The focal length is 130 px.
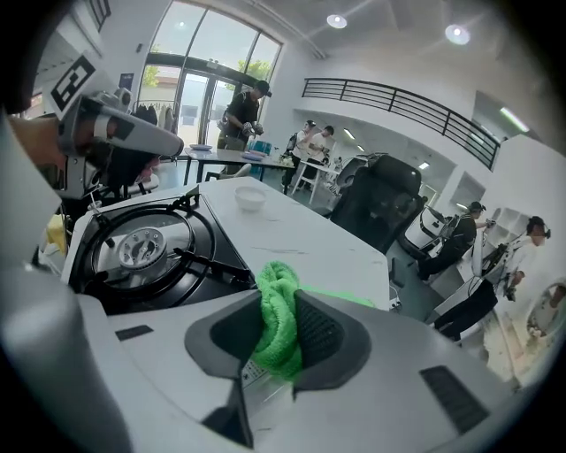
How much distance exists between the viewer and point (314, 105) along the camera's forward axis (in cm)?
353.0

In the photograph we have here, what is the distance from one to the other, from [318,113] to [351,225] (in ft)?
15.788

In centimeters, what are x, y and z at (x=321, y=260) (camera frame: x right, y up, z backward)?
(9.7, -8.8, -31.5)

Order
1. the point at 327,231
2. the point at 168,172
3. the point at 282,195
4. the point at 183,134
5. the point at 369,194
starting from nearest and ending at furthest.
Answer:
1. the point at 327,231
2. the point at 282,195
3. the point at 369,194
4. the point at 168,172
5. the point at 183,134

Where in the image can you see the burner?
[141, 248]

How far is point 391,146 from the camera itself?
3.293 metres

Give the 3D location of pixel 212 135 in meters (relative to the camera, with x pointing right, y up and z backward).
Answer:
(-2.029, 2.611, -3.227)

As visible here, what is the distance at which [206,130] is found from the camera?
9.886 ft

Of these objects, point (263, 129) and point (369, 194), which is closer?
point (369, 194)

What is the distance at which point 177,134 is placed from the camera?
2.541 m

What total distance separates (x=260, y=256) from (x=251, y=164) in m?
1.108

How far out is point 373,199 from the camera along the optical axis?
2.614 feet

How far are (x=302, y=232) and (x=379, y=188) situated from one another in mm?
749

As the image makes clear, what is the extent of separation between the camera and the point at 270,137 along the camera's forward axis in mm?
4206

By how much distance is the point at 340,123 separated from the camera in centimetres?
385.9

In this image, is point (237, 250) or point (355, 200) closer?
point (237, 250)

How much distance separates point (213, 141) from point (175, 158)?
1.225 meters

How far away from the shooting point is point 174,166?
100.89 inches
